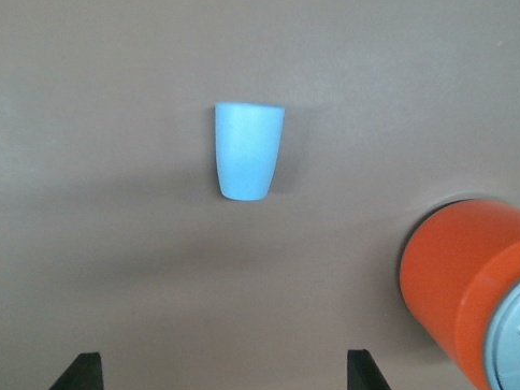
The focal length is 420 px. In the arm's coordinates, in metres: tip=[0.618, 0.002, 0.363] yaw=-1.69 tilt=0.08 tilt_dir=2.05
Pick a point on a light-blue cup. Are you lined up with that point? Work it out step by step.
Light-blue cup: pixel (246, 128)
Going straight down, the gripper lands at: (260, 207)
Offset right in the picture ≈ -0.011 m
Offset up in the picture ≈ 0.095 m
Picture right, in the arm's axes = (cos(yaw), sin(yaw)) = (cos(-1.69), sin(-1.69)) = (-0.119, -0.993)
Picture up, in the arm's axes = (-sin(yaw), cos(yaw)) = (0.993, -0.119)
Move = offset right × picture right + offset up × picture up = -0.011 × (-0.119, -0.993) + 0.095 × (0.993, -0.119) = (0.096, 0.000) m
Target = tip + move = (0.618, 0.002) + (0.096, 0.000) = (0.714, 0.002) m
Distance to move = √(0.096² + 0.000²) = 0.096 m
Lined up (within 0.02 m)? 0.096 ≥ 0.02, so no
